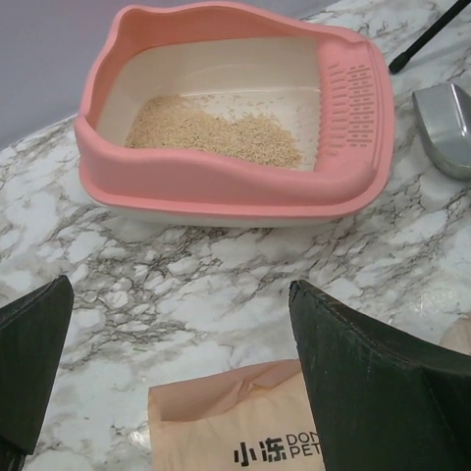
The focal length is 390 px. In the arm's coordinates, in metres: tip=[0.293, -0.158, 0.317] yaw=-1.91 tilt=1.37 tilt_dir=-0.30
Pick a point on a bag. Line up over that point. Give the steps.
Bag: at (244, 417)
Going straight down, the gripper lands at: (244, 388)
Error right in the picture ≈ 0.011 m
Error up in the picture ≈ -0.038 m
Picture right, in the arm's axes = (cos(yaw), sin(yaw)) = (cos(-1.91), sin(-1.91)) = (-0.333, -0.943)
Picture up, in the arm's axes = (-sin(yaw), cos(yaw)) = (0.943, -0.333)
Move = error right × picture right + error up × picture up = 0.011 × (-0.333, -0.943) + (-0.038) × (0.943, -0.333) = (-0.039, 0.002) m
Goal = tip + move = (0.293, -0.158) + (-0.039, 0.002) = (0.254, -0.156) m
Length of the move = √((-0.039)² + 0.002²) = 0.039 m
Already lined up (within 0.02 m)? 0.039 ≥ 0.02, so no
